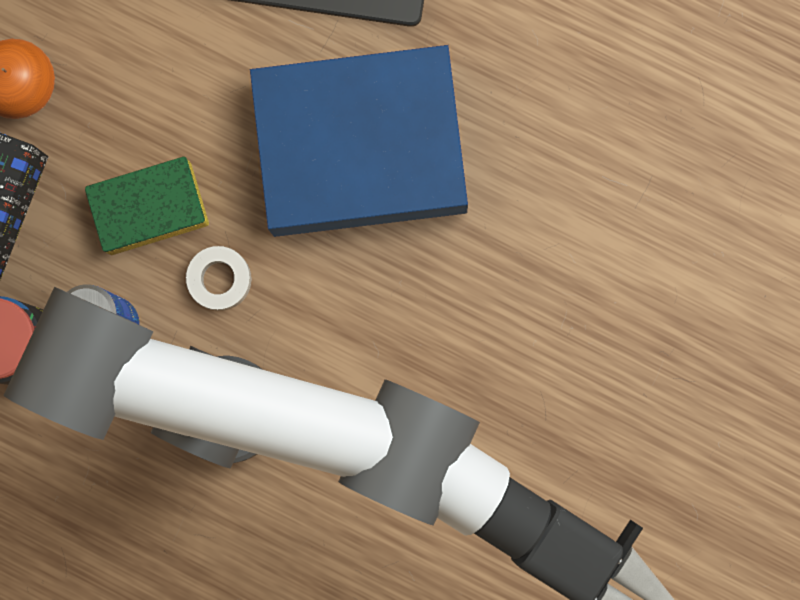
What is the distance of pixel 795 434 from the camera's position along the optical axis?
5.699ft

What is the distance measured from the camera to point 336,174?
1.70 meters

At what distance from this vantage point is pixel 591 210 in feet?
5.77

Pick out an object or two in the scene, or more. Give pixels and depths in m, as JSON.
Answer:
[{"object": "sponge", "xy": [146, 206], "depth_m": 1.732}]

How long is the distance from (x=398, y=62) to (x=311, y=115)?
0.09 m

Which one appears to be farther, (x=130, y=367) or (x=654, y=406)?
(x=654, y=406)

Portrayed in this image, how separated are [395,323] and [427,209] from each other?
123 millimetres

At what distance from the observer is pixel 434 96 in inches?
67.13

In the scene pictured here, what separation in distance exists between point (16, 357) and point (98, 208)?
0.19 m

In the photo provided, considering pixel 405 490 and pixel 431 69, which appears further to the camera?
pixel 431 69

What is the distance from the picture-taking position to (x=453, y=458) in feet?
4.38

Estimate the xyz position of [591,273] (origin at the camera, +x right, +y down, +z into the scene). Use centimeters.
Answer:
(18.2, -2.5, 175.3)

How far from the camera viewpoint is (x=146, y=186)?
173.3 cm

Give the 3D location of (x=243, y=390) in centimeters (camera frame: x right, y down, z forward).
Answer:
(-11.0, 6.3, 129.5)

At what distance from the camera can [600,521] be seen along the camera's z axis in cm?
173.5

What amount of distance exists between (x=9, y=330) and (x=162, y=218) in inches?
7.59

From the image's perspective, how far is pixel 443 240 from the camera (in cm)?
175.9
